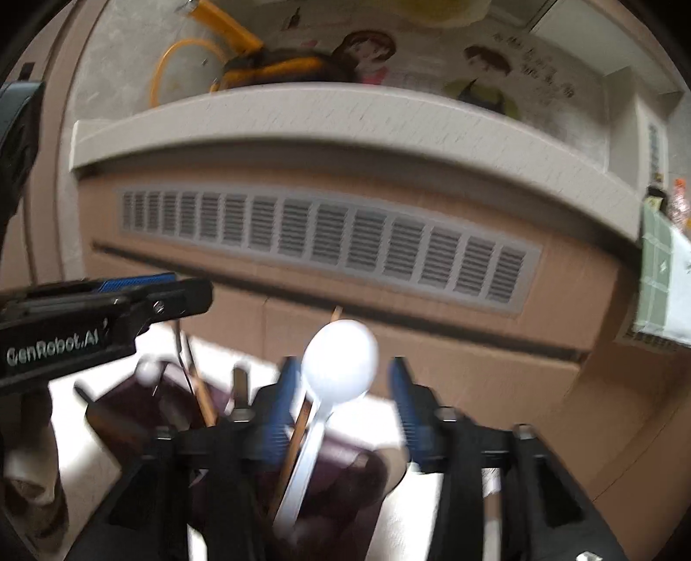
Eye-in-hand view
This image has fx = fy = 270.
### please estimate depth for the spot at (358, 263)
27.1 cm.

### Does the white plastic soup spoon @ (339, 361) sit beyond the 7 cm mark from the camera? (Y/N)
Y.

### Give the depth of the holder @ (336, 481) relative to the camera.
12.2 cm.

